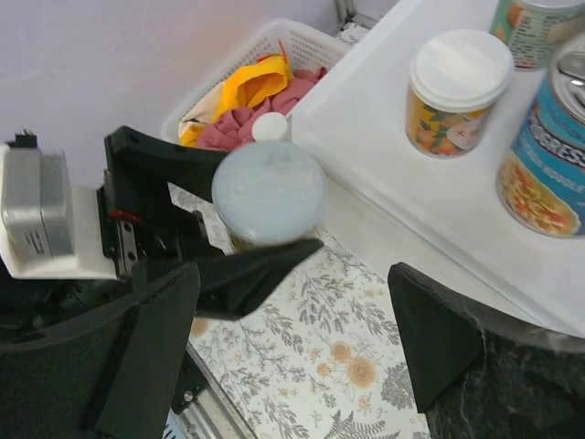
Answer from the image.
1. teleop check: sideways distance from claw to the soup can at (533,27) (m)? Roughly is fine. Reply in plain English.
Measured sideways from the fingers, the position of the soup can at (533,27) is 0.18 m right.
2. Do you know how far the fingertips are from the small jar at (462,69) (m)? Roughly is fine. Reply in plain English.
Measured from the fingertips, the small jar at (462,69) is 0.19 m away.
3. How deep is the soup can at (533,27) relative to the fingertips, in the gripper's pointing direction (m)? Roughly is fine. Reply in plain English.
Ignoring sideways offset, the soup can at (533,27) is ahead of the fingertips along the tool axis by 0.20 m.
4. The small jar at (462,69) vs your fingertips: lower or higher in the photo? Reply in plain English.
The small jar at (462,69) is higher in the photo.
